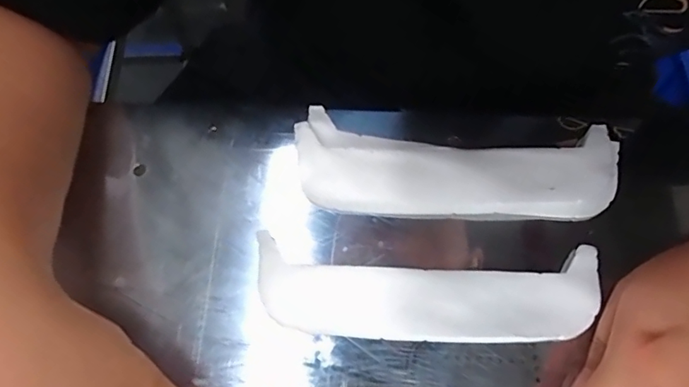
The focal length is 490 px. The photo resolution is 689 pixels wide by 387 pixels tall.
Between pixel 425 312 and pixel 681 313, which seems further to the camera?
pixel 425 312

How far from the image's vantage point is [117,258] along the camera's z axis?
308 millimetres

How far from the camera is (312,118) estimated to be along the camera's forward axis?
325 millimetres

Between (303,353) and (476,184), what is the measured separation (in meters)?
0.14

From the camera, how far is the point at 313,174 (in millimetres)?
307

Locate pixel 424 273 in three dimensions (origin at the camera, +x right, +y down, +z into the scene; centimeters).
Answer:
(4.7, 4.7, 28.8)

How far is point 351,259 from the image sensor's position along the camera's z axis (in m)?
0.30

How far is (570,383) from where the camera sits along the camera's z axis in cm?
27.1

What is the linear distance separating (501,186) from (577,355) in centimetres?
10.5

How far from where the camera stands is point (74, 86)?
12.18 inches

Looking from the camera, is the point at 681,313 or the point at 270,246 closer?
the point at 681,313

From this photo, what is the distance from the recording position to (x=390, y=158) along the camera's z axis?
12.09 inches

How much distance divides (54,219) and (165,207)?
6.9 centimetres

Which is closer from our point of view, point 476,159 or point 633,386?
point 633,386

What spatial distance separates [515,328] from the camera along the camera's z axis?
274 mm

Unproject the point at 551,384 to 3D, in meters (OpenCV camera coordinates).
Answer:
(0.121, 0.113, 0.290)

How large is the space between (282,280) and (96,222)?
0.428ft

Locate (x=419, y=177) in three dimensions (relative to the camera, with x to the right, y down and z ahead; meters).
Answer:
(0.046, -0.010, 0.303)

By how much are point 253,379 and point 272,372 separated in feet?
0.04

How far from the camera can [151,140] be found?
33.2 cm

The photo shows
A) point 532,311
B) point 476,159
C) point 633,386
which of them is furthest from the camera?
point 476,159

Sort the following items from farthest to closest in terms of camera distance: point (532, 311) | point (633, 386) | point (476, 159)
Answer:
1. point (476, 159)
2. point (532, 311)
3. point (633, 386)

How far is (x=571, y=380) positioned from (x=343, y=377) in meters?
0.13
